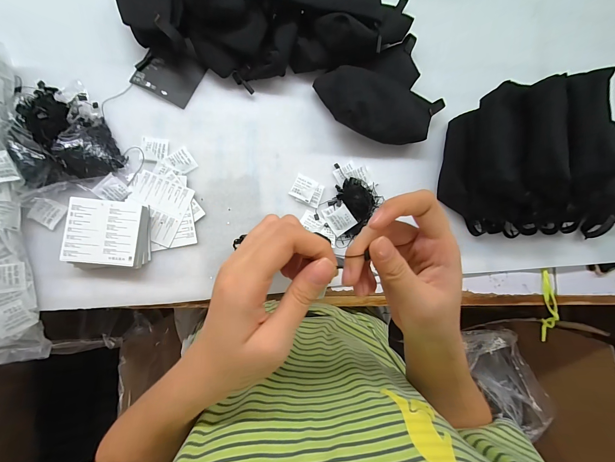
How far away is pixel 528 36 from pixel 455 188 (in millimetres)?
389

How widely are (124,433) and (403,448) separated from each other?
243 mm

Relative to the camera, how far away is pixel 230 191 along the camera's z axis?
0.450 meters

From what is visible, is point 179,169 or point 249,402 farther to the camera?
point 179,169

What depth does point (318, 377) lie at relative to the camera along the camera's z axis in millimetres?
268

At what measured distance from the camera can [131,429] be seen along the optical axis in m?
0.237

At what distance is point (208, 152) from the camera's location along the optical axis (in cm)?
45.4

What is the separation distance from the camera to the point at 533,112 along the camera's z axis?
39.5 cm

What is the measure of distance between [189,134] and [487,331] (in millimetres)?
898

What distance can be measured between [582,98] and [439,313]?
0.426 metres

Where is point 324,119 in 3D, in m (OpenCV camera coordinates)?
(0.031, -0.200, 0.475)

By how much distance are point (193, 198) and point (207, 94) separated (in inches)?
7.31

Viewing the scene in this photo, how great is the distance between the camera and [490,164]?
0.405 m

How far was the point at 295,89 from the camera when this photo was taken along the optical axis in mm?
475

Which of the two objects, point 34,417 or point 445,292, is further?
point 34,417

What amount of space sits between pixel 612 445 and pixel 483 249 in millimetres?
769

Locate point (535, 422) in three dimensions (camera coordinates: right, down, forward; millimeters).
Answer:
(642, 537, 747)

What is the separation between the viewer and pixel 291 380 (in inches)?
10.18

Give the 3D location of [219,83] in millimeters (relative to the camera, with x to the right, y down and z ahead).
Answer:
(-154, -258, 464)

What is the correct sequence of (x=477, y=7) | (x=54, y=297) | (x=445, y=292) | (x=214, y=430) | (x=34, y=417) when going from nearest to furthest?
(x=445, y=292) → (x=214, y=430) → (x=54, y=297) → (x=477, y=7) → (x=34, y=417)

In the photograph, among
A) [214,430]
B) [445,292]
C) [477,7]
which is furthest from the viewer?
[477,7]

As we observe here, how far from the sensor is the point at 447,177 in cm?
47.0

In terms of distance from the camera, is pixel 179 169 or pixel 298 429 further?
pixel 179 169
